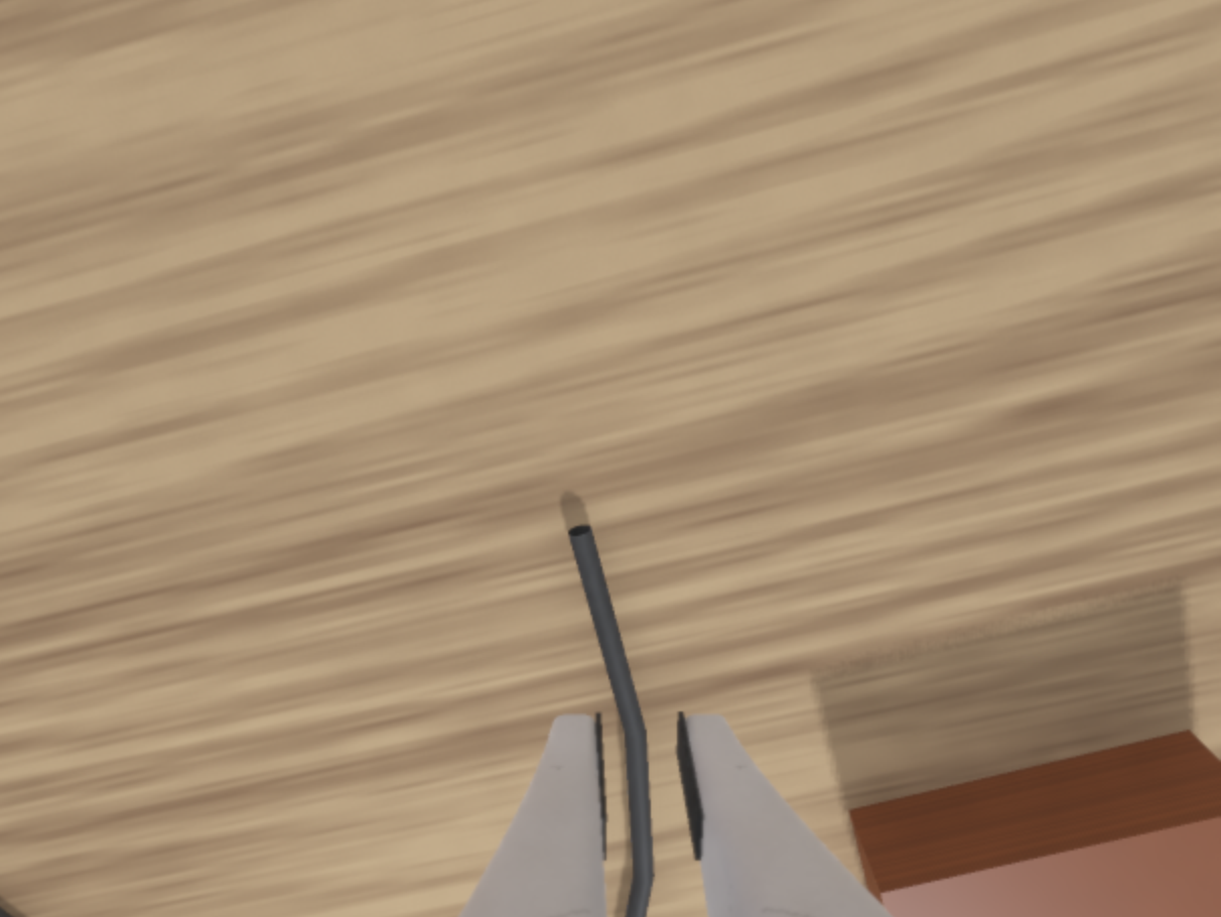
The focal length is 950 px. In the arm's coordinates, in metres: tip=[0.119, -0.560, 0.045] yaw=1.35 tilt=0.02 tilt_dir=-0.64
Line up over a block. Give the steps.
Block: at (1058, 855)
Where the gripper would land: (615, 503)
Offset right in the image ≈ 0.096 m
Offset up in the image ≈ -0.072 m
Image right, in the arm's axes = (cos(yaw), sin(yaw)) = (cos(1.35), sin(1.35)) = (0.219, 0.976)
Image up, in the arm's axes = (-sin(yaw), cos(yaw)) = (-0.976, 0.219)
Move = offset right × image right + offset up × image up = 0.096 × (0.219, 0.976) + (-0.072) × (-0.976, 0.219) = (0.091, 0.078) m
Goal = tip + move = (0.119, -0.560) + (0.091, 0.078) = (0.210, -0.482) m
Length of the move = √(0.091² + 0.078²) = 0.120 m
Lined up already (within 0.02 m)? 0.120 ≥ 0.02, so no
